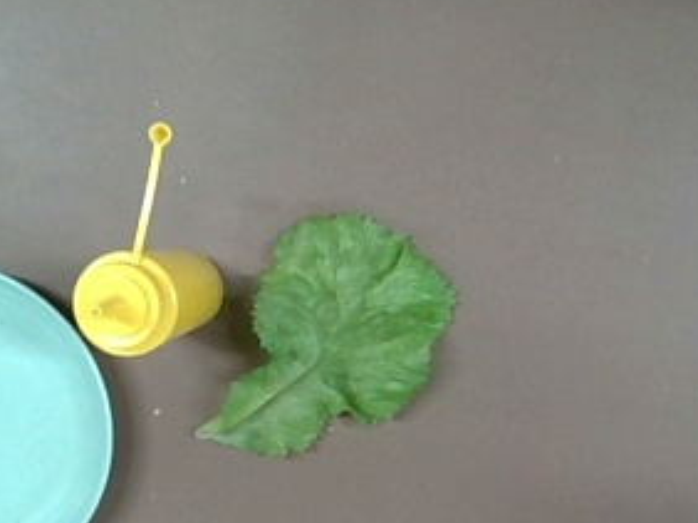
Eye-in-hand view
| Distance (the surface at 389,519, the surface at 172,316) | 8.4 inches |
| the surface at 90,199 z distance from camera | 22.9 inches |
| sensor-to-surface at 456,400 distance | 22.5 inches |
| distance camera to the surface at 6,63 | 23.0 inches |
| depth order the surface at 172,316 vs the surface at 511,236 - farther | The surface at 511,236 |
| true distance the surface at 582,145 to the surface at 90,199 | 11.5 inches |
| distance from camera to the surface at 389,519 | 22.5 inches |
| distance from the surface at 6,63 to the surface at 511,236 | 12.3 inches |
